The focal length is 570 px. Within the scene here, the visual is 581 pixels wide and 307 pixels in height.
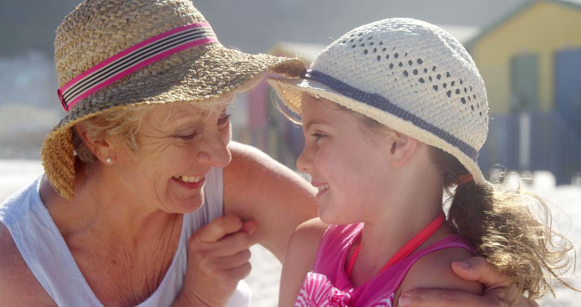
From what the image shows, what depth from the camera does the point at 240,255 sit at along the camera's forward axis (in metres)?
2.53

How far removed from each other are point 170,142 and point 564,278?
1.51 meters

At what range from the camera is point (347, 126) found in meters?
1.87

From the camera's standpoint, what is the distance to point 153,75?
2.06m

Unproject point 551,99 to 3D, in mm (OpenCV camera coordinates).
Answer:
(4925, -1011, 10711)

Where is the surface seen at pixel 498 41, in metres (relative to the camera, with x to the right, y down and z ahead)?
(4.11, -2.20, 11.17)

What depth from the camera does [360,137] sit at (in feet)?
6.08

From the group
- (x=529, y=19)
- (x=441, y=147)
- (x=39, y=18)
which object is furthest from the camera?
(x=39, y=18)

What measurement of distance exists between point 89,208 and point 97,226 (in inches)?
3.3

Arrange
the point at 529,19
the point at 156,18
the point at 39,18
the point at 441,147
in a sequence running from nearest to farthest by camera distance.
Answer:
the point at 441,147 < the point at 156,18 < the point at 529,19 < the point at 39,18

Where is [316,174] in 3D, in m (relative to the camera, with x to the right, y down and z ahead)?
(0.09, 0.07, 1.92)

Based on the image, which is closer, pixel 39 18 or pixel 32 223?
pixel 32 223

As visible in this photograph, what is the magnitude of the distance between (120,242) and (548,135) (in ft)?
27.1

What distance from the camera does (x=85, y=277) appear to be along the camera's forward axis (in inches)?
93.4

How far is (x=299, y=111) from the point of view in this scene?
229 cm

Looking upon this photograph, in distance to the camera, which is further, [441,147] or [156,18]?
[156,18]

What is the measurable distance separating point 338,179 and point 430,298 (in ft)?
1.57

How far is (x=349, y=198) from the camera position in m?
1.87

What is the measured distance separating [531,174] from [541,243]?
7.97 meters

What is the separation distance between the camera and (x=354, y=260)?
2059mm

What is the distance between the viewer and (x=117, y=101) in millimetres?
1936

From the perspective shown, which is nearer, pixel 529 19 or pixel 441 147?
pixel 441 147

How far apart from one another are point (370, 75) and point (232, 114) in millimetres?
778
